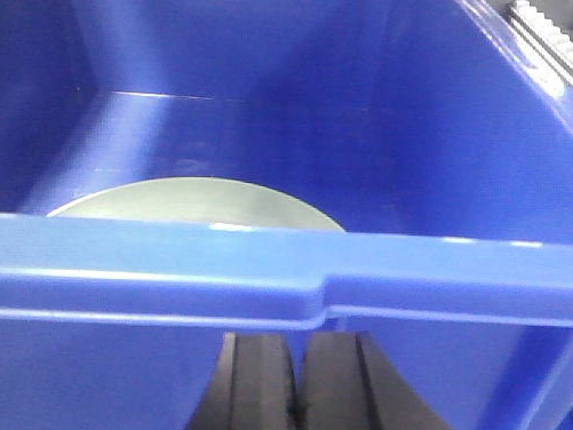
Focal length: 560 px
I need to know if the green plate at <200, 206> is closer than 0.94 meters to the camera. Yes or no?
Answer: Yes
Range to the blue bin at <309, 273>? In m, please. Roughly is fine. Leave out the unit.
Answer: 0.13
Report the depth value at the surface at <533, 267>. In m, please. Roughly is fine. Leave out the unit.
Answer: 0.14
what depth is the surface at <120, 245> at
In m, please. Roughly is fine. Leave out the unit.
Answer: 0.14
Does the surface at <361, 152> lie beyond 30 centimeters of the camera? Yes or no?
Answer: Yes
